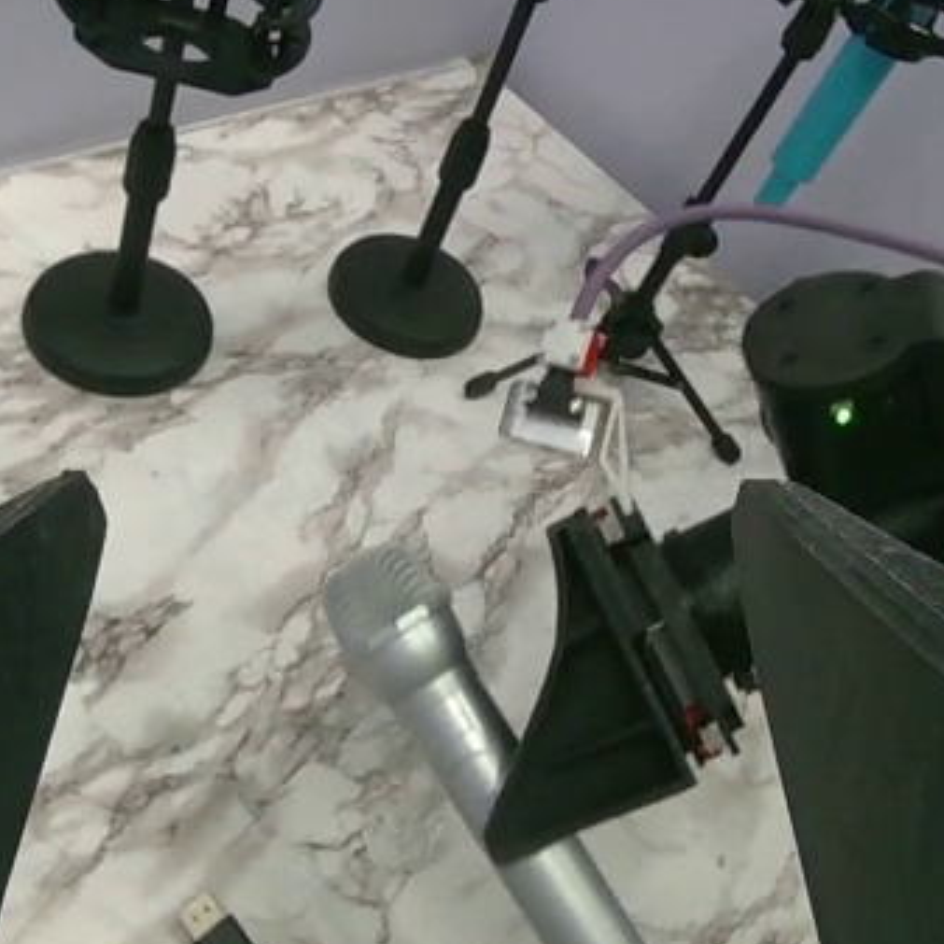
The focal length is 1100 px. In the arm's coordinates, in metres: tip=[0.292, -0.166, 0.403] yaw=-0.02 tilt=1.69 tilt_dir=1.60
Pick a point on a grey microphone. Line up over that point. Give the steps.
Grey microphone: at (390, 612)
Where the gripper would land: below the picture
Offset right in the picture ≈ 0.053 m
Offset up in the picture ≈ 0.141 m
Picture right, in the arm's axes = (cos(yaw), sin(yaw)) = (cos(-0.02), sin(-0.02)) = (1.000, -0.020)
Picture up, in the arm's axes = (-sin(yaw), cos(yaw)) = (0.020, 1.000)
Move = offset right × picture right + offset up × picture up = 0.053 × (1.000, -0.020) + 0.141 × (0.020, 1.000) = (0.056, 0.140) m
Target = tip + move = (0.292, -0.166) + (0.056, 0.140) = (0.348, -0.026) m
Length of the move = √(0.056² + 0.140²) = 0.151 m
Lined up already (within 0.02 m)? 0.151 ≥ 0.02, so no
